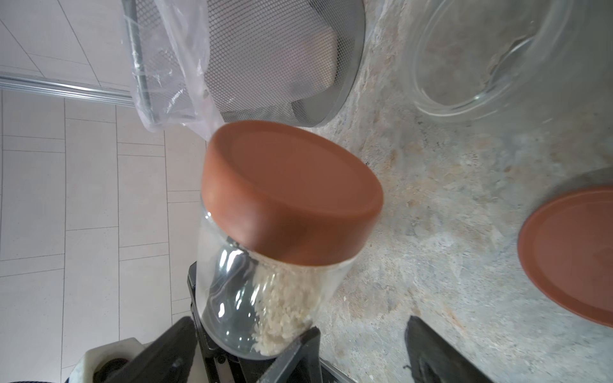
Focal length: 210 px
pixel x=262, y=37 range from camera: 26.8cm
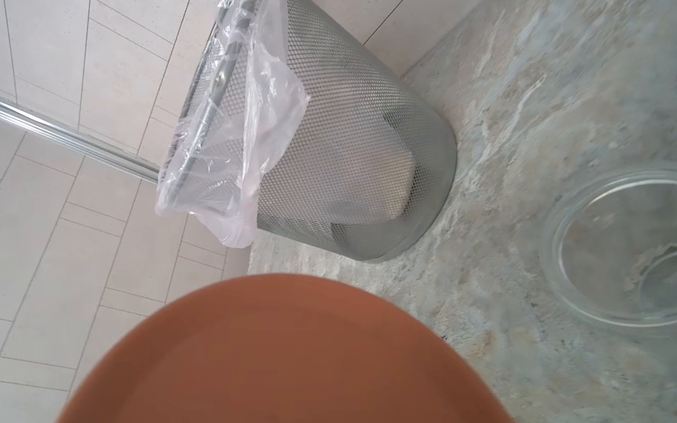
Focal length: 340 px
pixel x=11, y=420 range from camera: 50.0cm
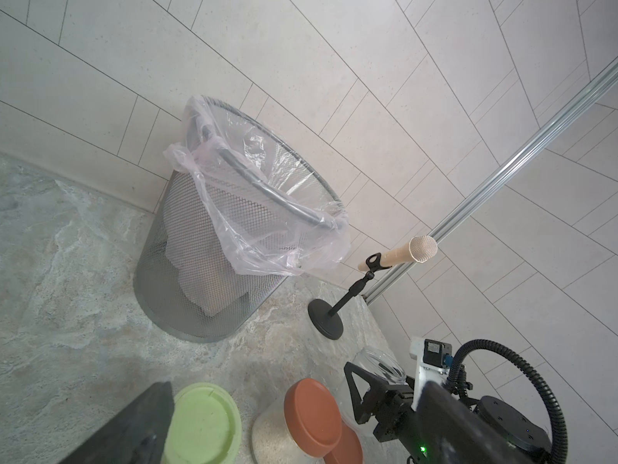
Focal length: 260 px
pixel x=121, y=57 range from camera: 42.1cm
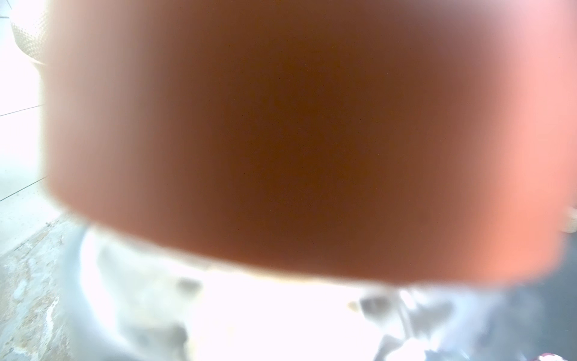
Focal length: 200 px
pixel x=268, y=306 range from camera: 13.1cm
